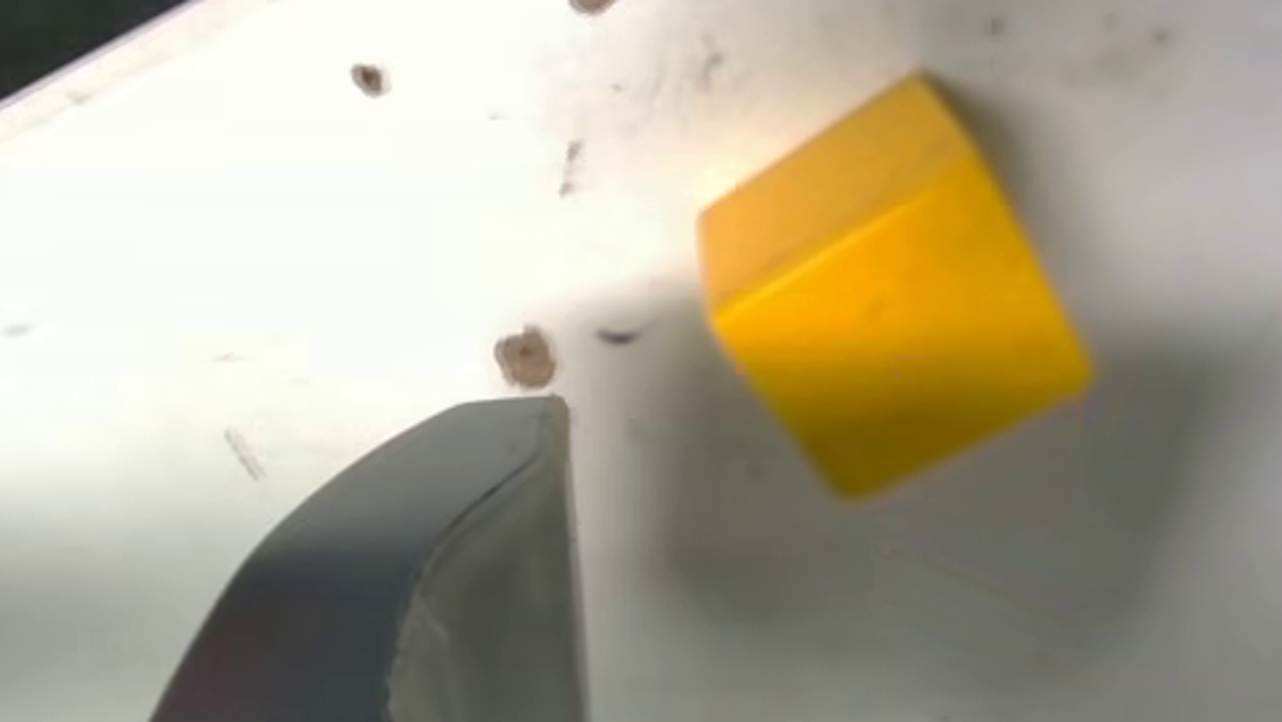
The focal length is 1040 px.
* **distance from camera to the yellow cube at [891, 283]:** 5.4 in
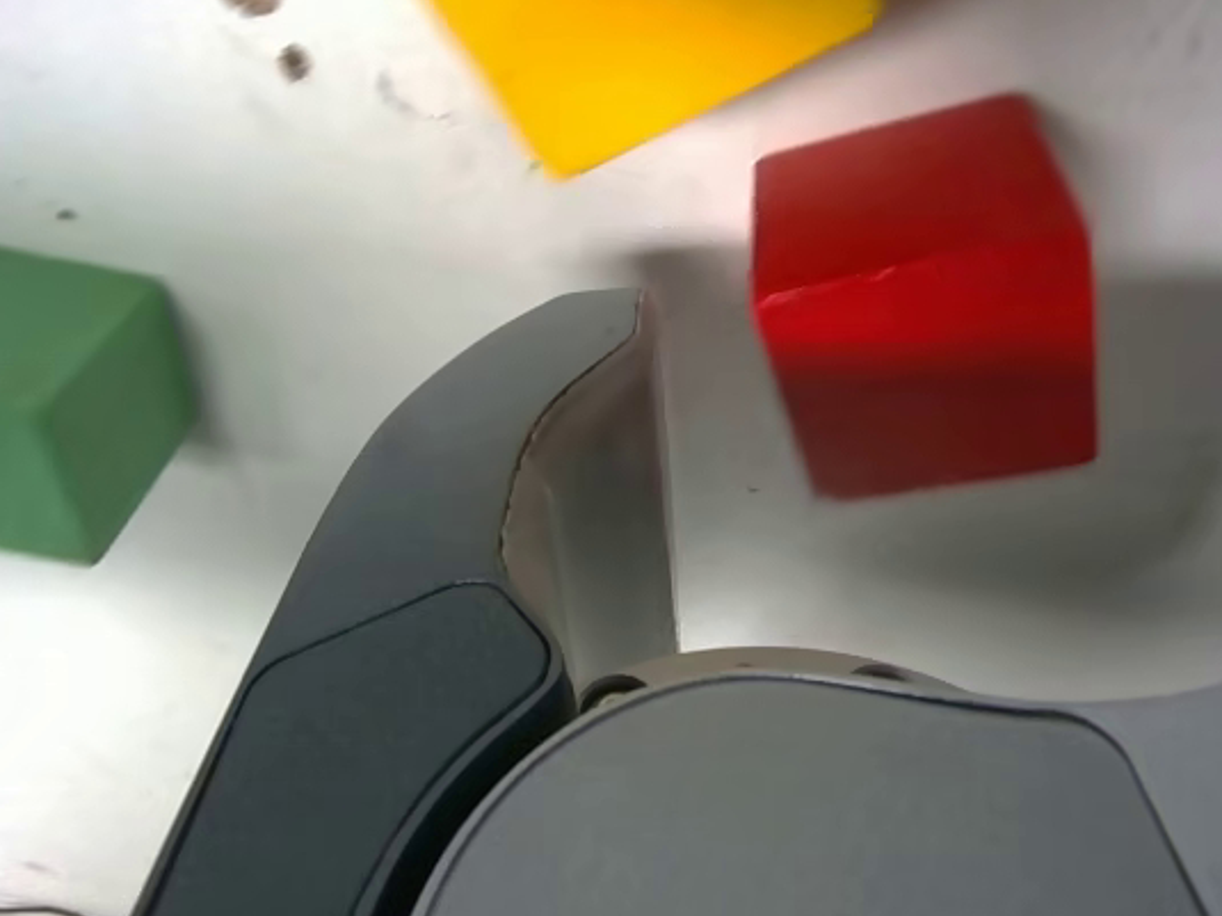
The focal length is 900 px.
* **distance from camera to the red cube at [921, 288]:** 4.3 in
